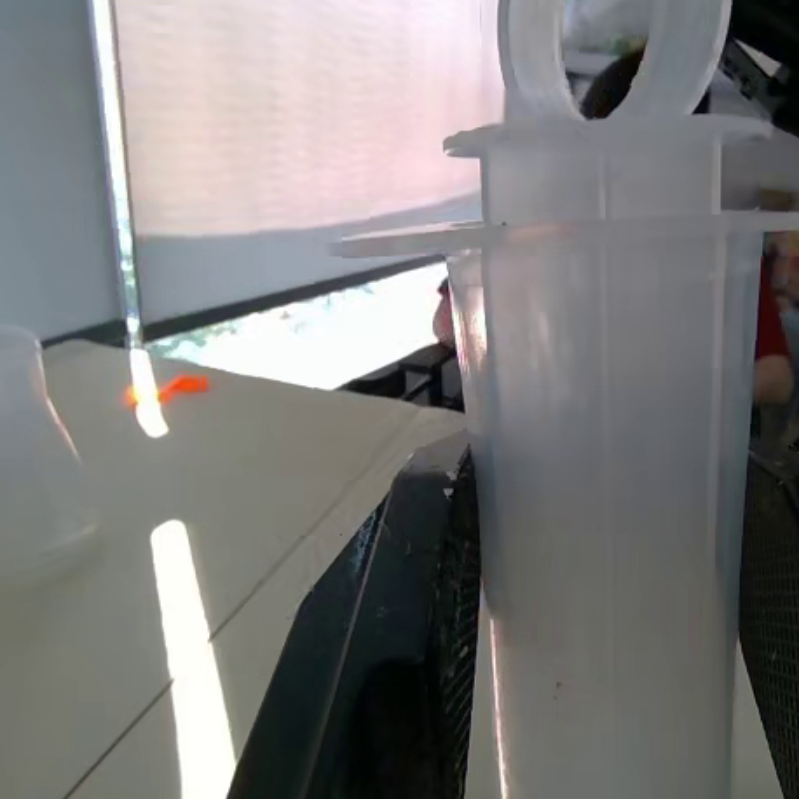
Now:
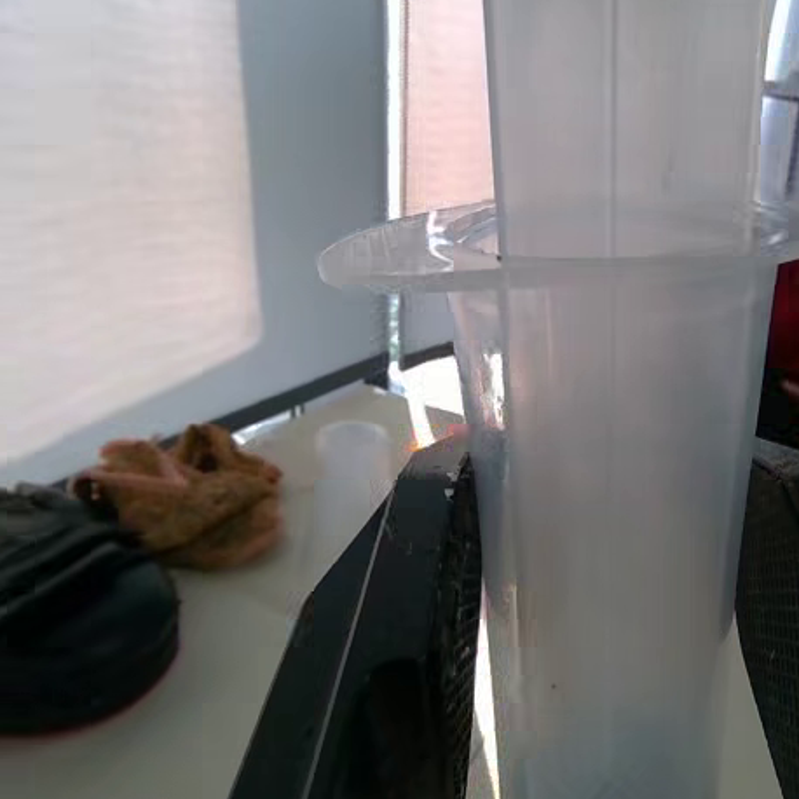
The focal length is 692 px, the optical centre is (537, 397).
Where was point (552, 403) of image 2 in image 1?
moved
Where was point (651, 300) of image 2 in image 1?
moved
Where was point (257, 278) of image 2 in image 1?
out of view
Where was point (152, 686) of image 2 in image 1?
out of view
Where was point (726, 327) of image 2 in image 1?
moved
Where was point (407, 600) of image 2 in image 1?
on the gripper
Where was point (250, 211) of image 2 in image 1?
out of view
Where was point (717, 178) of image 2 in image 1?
moved
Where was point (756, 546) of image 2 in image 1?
on the gripper
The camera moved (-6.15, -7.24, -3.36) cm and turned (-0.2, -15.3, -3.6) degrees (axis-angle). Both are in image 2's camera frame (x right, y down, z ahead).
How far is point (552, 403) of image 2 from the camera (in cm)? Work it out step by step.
Same point in image 1: it moved, so can't triangulate
Depth ≈ 7.7 cm
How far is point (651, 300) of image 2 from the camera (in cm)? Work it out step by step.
Same point in image 1: it moved, so can't triangulate
Depth ≈ 7.2 cm
